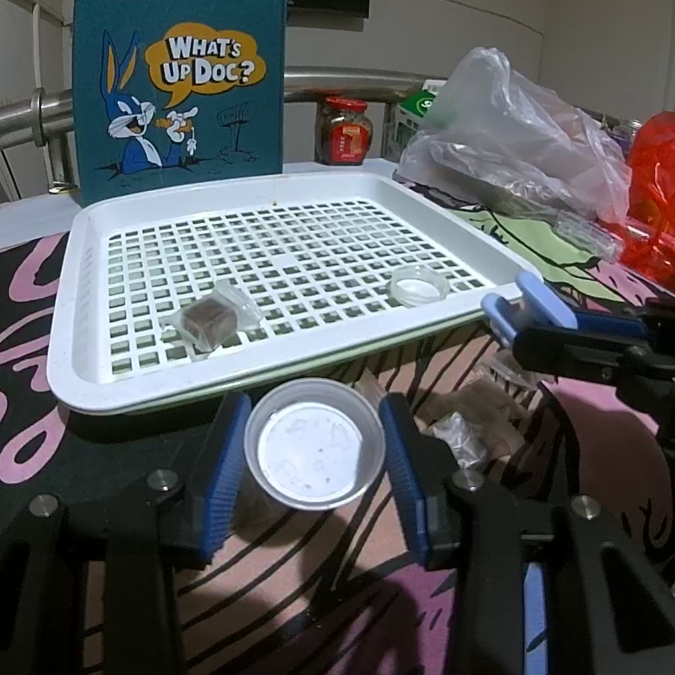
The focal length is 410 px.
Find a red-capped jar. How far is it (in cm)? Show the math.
Position in the image: (344, 128)
Edge pixels: (315, 130), (372, 131)
Apparent span = sqrt((372 - 315)^2 + (131 - 130)^2) = 57 px
Actual span: about 8.4 cm
Depth = focal length * actual span / apparent span = 410 * 8.4 / 57 = 60.4 cm
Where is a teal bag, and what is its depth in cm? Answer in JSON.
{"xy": [178, 50], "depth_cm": 38.9}
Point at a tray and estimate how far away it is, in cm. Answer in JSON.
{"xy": [314, 245], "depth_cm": 32.8}
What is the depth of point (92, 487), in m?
0.149
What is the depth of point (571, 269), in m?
0.348
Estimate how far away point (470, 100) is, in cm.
43.6
